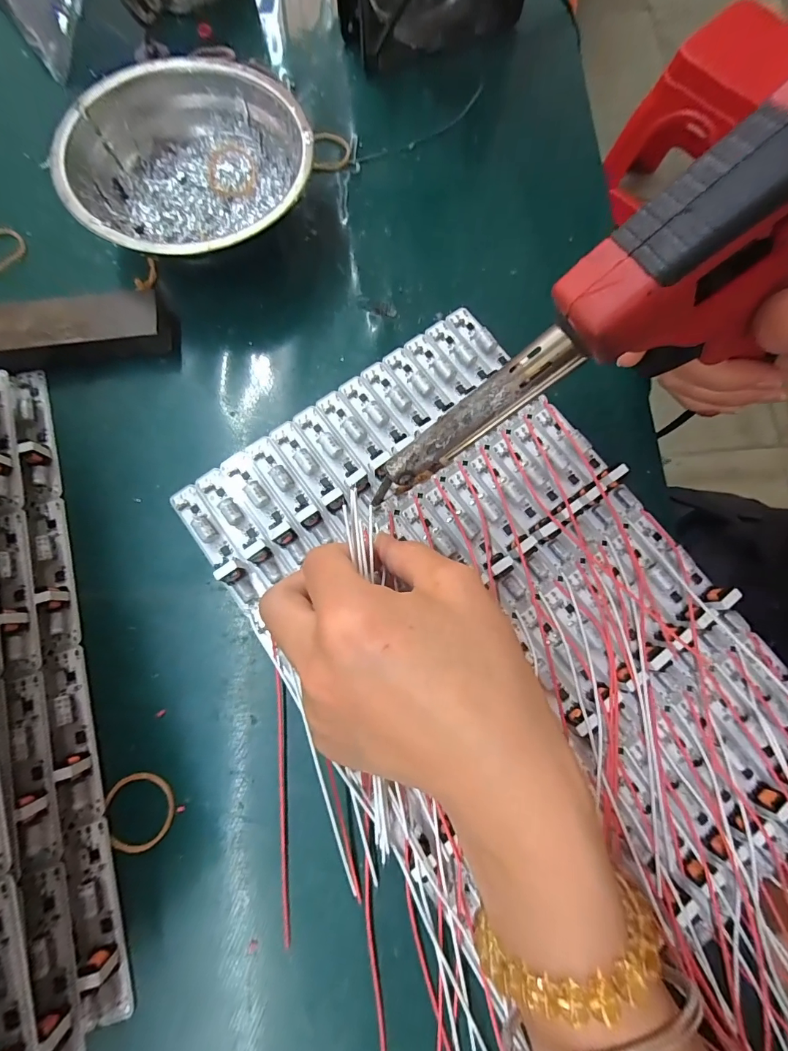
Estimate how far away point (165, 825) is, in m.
0.18
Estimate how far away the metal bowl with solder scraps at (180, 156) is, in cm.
23.1
